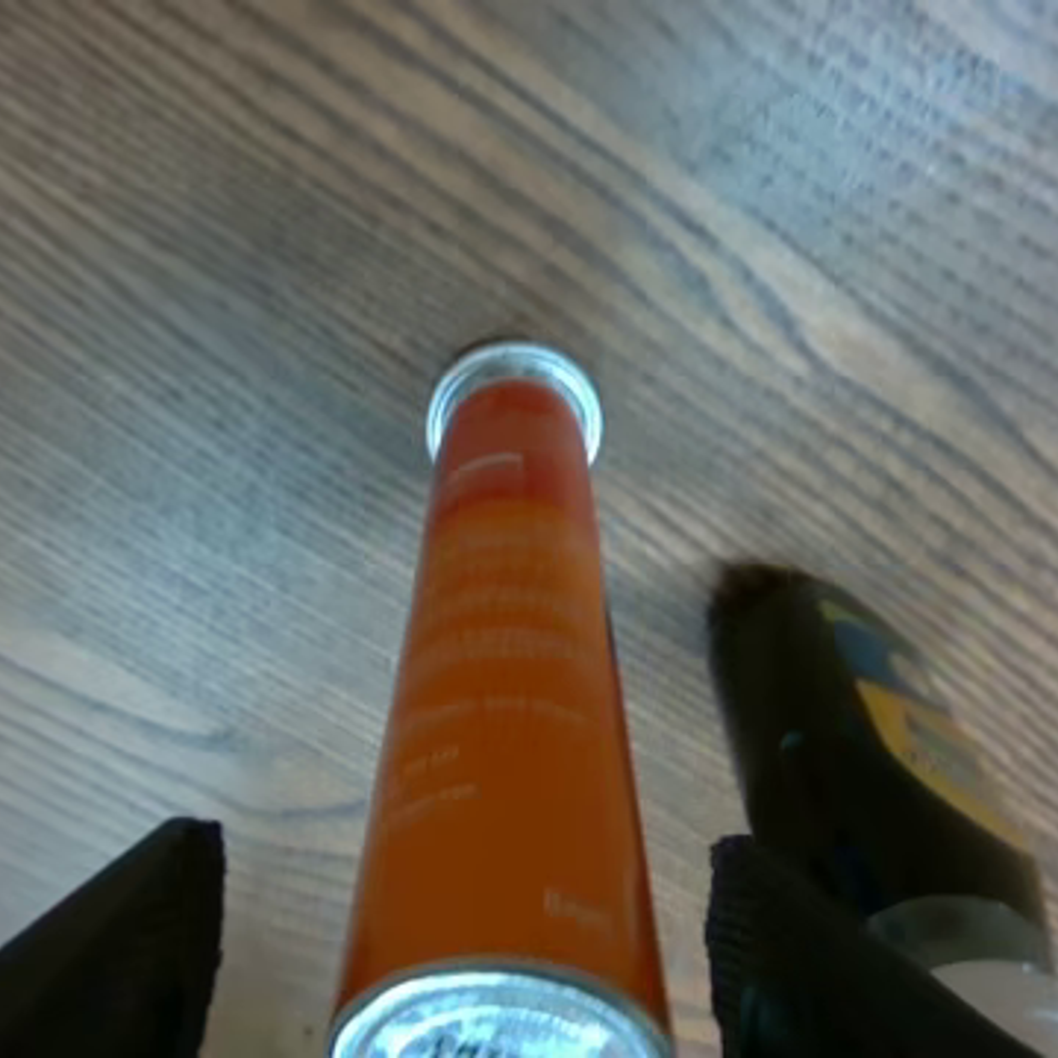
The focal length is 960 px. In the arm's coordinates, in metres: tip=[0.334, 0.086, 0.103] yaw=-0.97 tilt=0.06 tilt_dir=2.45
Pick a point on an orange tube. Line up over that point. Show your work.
Orange tube: pixel (501, 936)
Spot straight below the gripper: (487, 449)
Offset right in the image: about 0.005 m
Offset up in the image: about 0.012 m, ignoring height (the point only appears below the landing spot because of the viewpoint)
Image right, in the arm's axes = (cos(yaw), sin(yaw)) = (cos(-0.97), sin(-0.97)) = (0.565, -0.825)
Image up, in the arm's axes = (-sin(yaw), cos(yaw)) = (0.825, 0.565)
Move = offset right * image right + offset up * image up = 0.005 * (0.565, -0.825) + 0.012 * (0.825, 0.565) = (0.013, 0.003) m
New position = tip + move = (0.334, 0.086) + (0.013, 0.003) = (0.347, 0.089) m
Length of the move = sqrt(0.013^2 + 0.003^2) = 0.013 m
Already lined up (within 0.02 m)? 0.013 < 0.02, so yes
